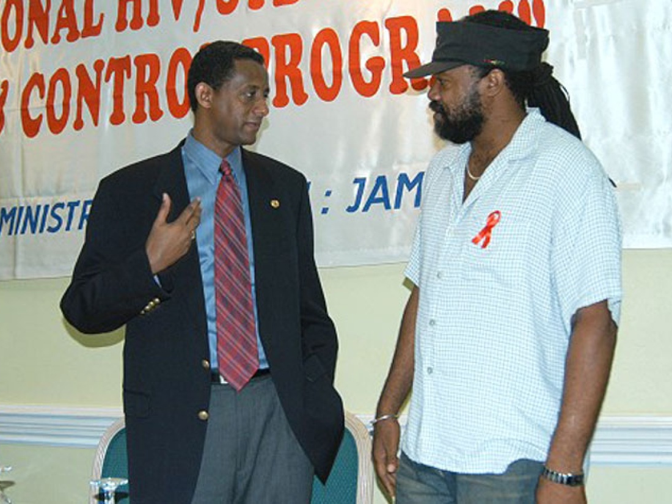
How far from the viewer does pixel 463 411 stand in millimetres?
1734

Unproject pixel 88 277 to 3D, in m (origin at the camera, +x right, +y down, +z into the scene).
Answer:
(-0.53, 0.05, 2.15)

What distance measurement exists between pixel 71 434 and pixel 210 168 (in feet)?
4.85

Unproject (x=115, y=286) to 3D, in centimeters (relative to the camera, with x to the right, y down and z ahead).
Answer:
(-45, 7, 204)

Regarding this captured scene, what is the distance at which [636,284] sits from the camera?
8.60 feet

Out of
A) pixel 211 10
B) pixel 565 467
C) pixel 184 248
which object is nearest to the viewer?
pixel 565 467

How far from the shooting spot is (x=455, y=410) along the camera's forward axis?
1750 millimetres

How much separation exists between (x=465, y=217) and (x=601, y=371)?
1.23ft

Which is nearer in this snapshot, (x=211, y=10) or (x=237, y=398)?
(x=237, y=398)

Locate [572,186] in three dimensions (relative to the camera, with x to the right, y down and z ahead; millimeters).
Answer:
(402, -112, 1721)

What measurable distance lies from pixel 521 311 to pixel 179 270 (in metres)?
0.76

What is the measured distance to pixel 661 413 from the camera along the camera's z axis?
2576 millimetres

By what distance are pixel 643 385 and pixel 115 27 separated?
1978mm

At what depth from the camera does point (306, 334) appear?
2320 mm

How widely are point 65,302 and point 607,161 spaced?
1.38 meters

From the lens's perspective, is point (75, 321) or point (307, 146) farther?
point (307, 146)

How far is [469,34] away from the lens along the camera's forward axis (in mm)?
1870

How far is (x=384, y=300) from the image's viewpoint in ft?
9.59

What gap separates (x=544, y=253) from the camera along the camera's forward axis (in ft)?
5.67

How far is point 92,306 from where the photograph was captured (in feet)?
6.83

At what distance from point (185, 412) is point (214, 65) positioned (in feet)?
2.66

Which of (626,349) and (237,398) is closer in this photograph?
(237,398)

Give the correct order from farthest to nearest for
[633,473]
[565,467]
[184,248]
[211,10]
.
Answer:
[211,10] > [633,473] > [184,248] > [565,467]
